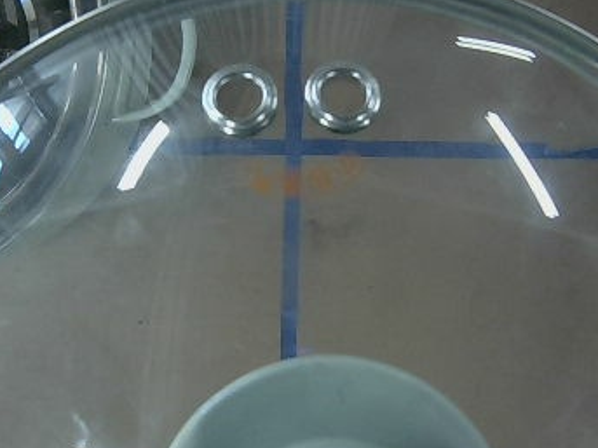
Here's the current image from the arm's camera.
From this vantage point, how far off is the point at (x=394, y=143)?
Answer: 447mm.
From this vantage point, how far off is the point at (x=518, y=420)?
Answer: 506mm.
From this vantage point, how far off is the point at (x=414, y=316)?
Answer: 500mm.
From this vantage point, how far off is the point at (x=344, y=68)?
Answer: 237mm.
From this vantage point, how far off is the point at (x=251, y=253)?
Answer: 433mm.
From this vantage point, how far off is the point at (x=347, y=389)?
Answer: 160mm.
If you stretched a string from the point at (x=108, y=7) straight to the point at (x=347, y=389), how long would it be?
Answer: 116mm.
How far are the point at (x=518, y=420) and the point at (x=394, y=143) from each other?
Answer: 195mm.
